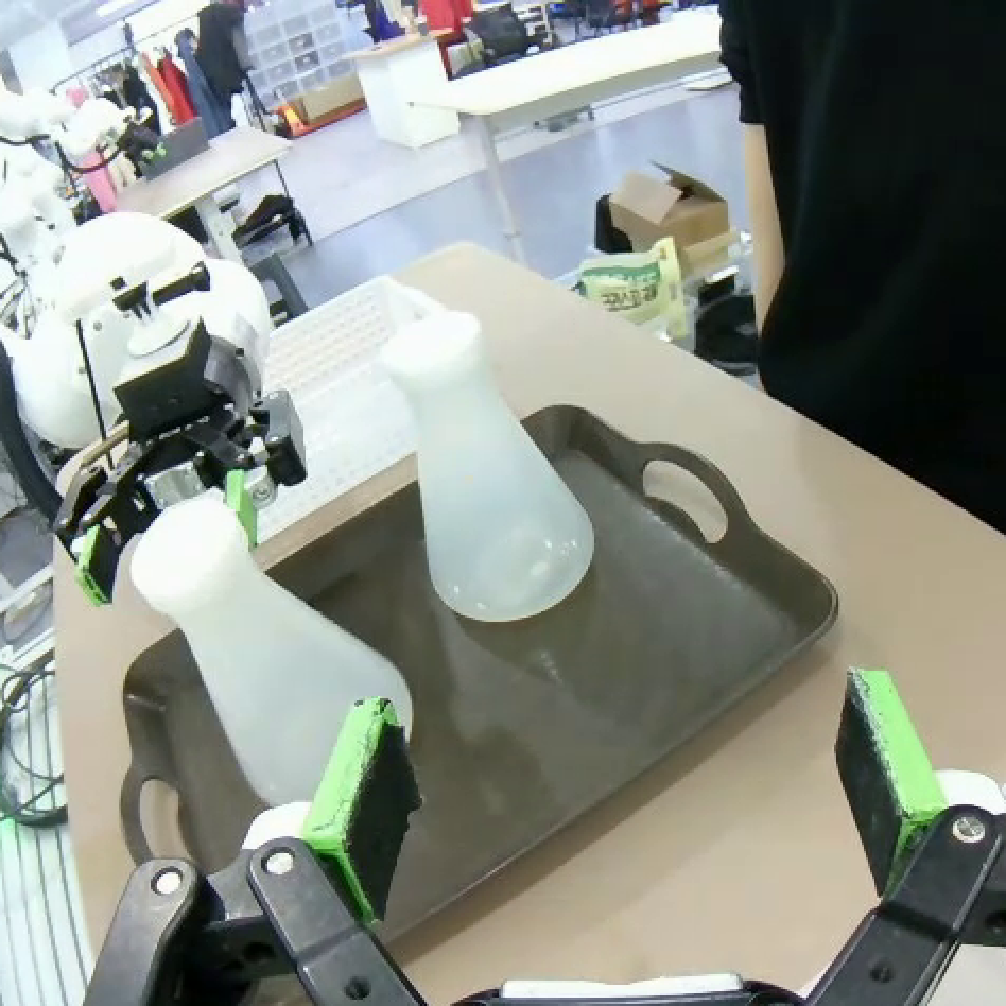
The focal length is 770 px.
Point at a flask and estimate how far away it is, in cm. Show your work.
Pixel: (508, 529)
Edges: (400, 329), (540, 610)
Size in the image = √((540 - 400)² + (610 - 329)²) = 314 px
Actual size ≈ 17.6 cm
Depth = focal length · actual size / size in the image = 770 · 17.6 / 314 = 43.2 cm
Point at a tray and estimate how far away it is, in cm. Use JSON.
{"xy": [550, 709], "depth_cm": 41.3}
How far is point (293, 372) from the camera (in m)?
0.69
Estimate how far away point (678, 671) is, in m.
0.41
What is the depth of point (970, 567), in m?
0.42
